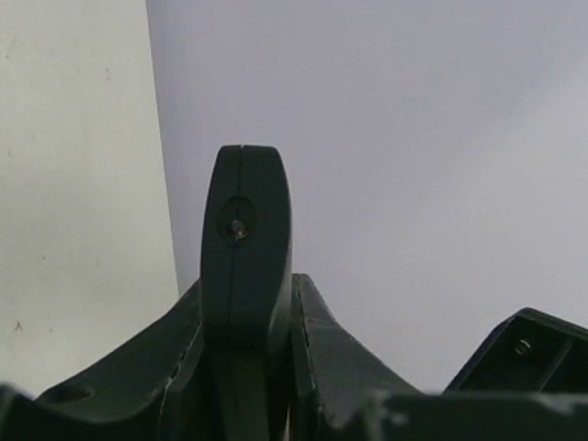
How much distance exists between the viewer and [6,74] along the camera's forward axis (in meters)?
0.40

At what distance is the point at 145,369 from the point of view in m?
0.08

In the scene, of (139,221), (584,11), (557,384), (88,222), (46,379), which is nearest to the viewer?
(557,384)

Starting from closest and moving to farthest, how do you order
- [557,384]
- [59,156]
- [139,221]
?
[557,384]
[59,156]
[139,221]

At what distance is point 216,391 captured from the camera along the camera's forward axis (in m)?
0.10

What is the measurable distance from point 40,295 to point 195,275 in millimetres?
417

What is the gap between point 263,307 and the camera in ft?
0.28

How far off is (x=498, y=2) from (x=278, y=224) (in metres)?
0.81

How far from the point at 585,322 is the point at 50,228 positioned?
27.34 inches

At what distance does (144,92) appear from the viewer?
0.74 metres

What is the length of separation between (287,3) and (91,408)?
2.654ft

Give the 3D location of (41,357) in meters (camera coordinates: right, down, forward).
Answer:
(-0.176, 0.095, 0.409)

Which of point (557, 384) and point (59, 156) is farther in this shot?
point (59, 156)

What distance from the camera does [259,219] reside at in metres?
0.09

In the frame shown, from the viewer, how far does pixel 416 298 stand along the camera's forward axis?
32.29 inches

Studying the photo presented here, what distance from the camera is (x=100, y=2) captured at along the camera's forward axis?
604 mm

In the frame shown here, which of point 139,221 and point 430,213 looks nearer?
point 139,221

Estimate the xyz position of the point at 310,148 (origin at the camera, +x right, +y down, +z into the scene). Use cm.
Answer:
(2.2, -9.8, 81.7)

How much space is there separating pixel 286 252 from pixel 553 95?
0.81 meters

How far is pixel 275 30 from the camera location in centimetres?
81.2

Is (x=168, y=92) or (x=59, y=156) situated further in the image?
(x=168, y=92)

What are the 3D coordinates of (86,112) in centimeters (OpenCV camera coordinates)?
(-19.1, -9.9, 54.1)

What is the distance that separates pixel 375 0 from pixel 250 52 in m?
0.18
